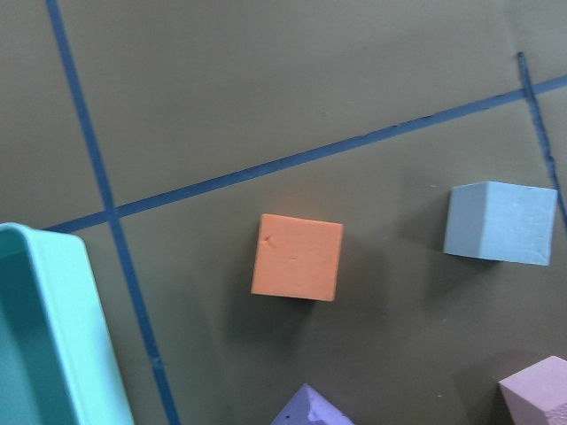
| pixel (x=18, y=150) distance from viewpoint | 357 millimeters |
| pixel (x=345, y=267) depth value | 375 millimeters |
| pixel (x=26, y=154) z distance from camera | 357 millimeters |
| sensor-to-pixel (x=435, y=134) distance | 383 millimeters |
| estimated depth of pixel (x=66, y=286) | 295 millimeters |
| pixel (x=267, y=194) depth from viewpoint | 371 millimeters |
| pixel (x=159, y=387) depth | 362 millimeters |
